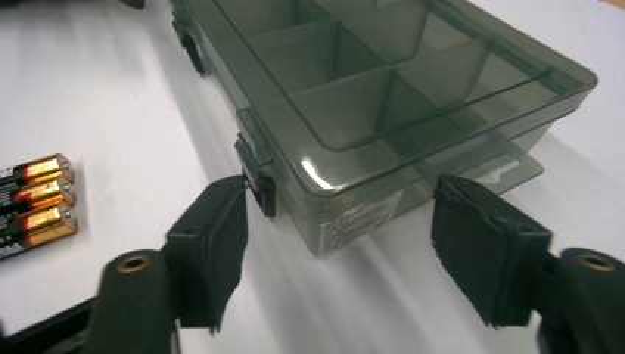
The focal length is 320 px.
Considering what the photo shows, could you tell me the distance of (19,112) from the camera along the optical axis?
0.605 ft

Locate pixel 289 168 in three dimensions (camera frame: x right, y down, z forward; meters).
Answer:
(-0.007, -0.003, 0.100)

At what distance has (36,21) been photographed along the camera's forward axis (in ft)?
0.816

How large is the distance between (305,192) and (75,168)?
13.3 centimetres

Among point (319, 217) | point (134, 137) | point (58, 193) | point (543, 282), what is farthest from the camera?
point (134, 137)

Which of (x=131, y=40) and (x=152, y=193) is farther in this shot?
(x=131, y=40)

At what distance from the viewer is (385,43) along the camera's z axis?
190 mm

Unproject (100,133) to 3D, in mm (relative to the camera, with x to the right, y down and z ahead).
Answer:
(-116, -24, 174)

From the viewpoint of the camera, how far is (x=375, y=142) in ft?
0.349

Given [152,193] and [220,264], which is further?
[152,193]

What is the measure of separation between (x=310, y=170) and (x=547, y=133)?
0.155 meters

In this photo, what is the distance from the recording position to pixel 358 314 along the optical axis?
118 mm

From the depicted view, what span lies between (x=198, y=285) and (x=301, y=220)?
0.188 ft

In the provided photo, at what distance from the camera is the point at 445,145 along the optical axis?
10.7 cm

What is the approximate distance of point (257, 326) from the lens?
0.115 meters

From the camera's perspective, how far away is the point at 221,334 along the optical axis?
11.3 cm

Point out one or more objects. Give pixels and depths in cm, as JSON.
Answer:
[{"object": "latch", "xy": [260, 183], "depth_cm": 12.1}]

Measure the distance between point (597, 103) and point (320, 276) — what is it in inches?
7.83
